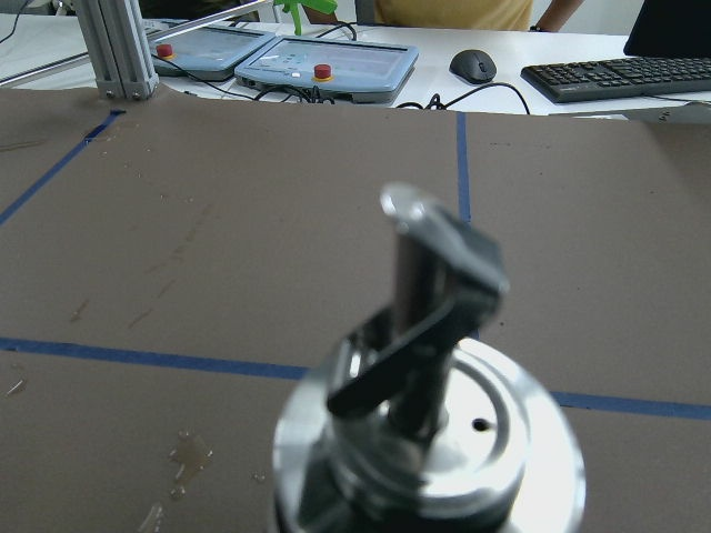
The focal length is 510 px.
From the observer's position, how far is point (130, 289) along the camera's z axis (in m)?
0.377

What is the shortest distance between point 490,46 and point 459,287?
43.89 inches

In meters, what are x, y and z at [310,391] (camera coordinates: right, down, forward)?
(-0.018, 0.050, 0.205)

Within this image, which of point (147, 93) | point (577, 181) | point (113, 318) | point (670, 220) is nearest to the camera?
point (113, 318)

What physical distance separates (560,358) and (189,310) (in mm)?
252

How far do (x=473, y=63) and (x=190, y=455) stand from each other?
0.881m

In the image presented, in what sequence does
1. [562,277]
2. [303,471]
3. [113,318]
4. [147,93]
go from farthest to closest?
[147,93], [562,277], [113,318], [303,471]

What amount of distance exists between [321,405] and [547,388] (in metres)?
0.173

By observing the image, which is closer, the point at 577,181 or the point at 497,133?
the point at 577,181

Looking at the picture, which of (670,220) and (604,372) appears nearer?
(604,372)

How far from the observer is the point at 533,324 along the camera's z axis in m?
0.352

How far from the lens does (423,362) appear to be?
143mm

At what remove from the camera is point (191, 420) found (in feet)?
0.965

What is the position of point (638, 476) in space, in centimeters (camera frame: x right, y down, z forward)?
(14.8, 11.2, 26.9)

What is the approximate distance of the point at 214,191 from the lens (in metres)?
0.479

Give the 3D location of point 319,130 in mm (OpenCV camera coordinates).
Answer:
(-42, -151, 576)

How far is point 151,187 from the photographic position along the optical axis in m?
0.483

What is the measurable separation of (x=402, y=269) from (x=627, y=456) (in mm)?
213

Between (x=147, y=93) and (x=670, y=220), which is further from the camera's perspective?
(x=147, y=93)

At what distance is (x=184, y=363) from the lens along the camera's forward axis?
1.067 ft

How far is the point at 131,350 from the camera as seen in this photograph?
333 millimetres

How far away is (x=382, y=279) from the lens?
0.386 metres

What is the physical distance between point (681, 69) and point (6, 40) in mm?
1407
